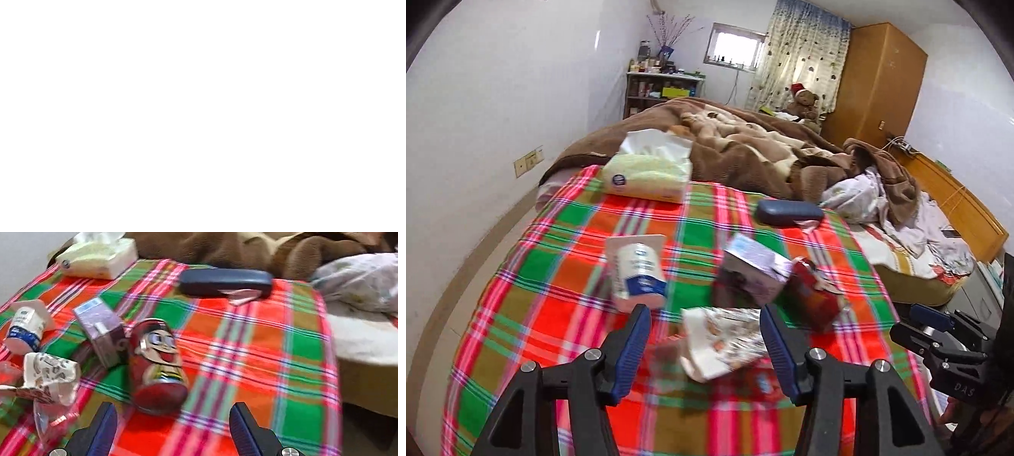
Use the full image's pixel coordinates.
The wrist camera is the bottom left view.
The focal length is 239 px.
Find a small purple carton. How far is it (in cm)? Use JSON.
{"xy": [103, 336], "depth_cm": 23.1}
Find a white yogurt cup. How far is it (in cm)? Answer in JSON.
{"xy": [26, 326], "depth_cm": 27.0}
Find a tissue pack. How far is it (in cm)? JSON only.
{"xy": [99, 257], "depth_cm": 39.9}
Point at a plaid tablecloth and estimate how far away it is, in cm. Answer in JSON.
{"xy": [254, 363], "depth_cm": 25.3}
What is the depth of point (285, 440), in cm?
18.3
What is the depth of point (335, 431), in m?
0.18
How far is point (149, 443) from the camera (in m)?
0.20
